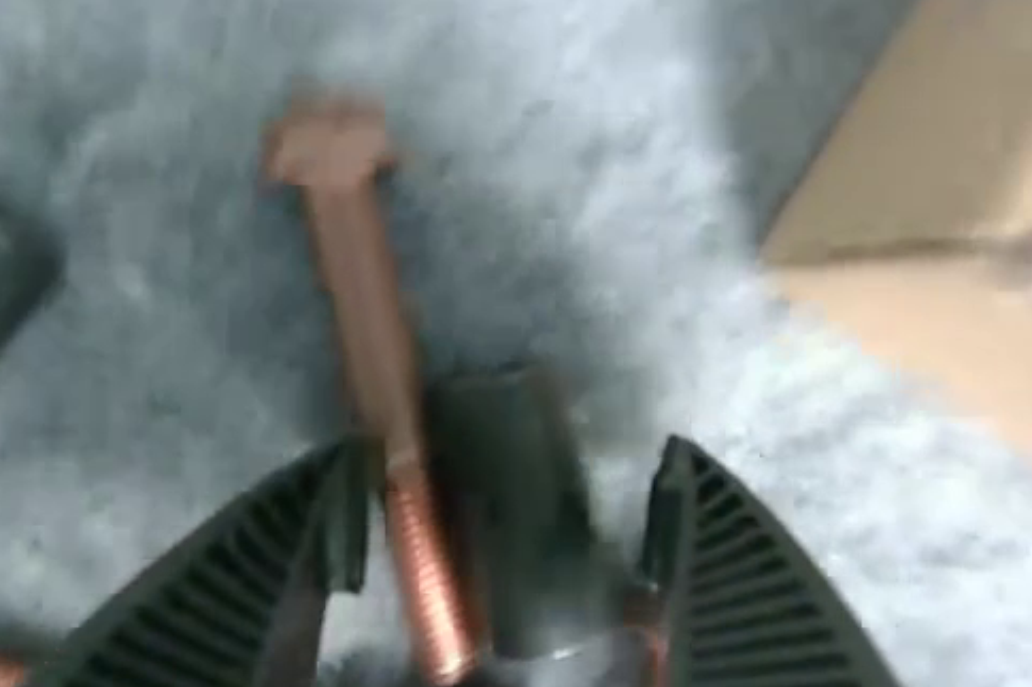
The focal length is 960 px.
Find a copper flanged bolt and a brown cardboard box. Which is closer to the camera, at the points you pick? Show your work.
Copper flanged bolt: at (326, 149), depth ≈ 12.8 cm
Brown cardboard box: at (960, 149), depth ≈ 10.2 cm
Depths: 10.2 < 12.8
Answer: brown cardboard box
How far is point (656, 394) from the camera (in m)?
0.14
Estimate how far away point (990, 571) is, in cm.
14.5
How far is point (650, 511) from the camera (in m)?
0.12
